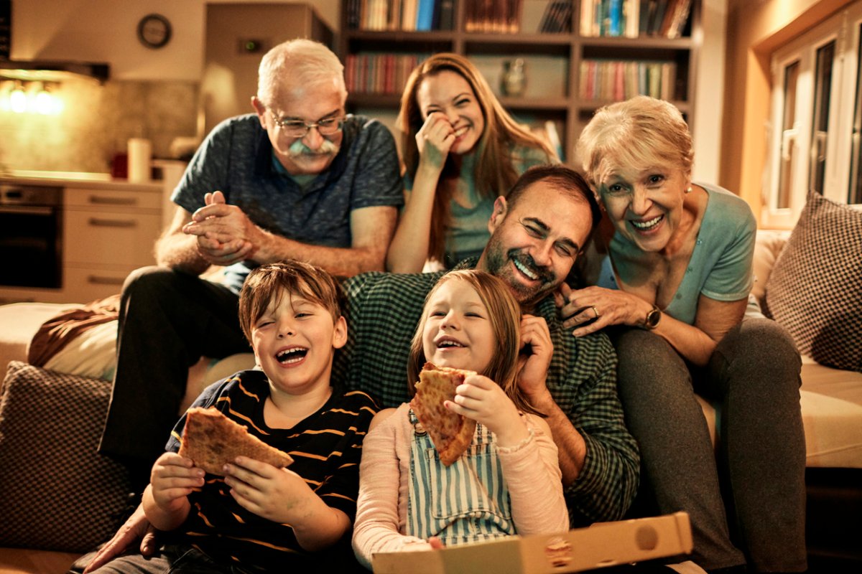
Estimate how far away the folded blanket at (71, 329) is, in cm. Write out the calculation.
Endpoints: (27, 355), (119, 295)
Physical size ~ 31.7 cm
Size in pixels = sqrt((119 - 27)**2 + (355 - 295)**2) = 110 px
Focal length ~ 740 px
Distance from the camera = focal length * physical size / size in pixels = 740 * 31.7 / 110 = 213.3 cm
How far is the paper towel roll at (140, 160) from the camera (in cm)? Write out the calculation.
Endpoints: (139, 137), (139, 183)
Physical size ~ 33.3 cm
Size in pixels = 183 - 137 = 46 px
Distance from the camera = focal length * physical size / size in pixels = 740 * 33.3 / 46 = 535.7 cm
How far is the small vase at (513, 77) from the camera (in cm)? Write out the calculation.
Endpoints: (513, 58), (513, 97)
Physical size ~ 27.2 cm
Size in pixels = 97 - 58 = 39 px
Distance from the camera = focal length * physical size / size in pixels = 740 * 27.2 / 39 = 516.1 cm
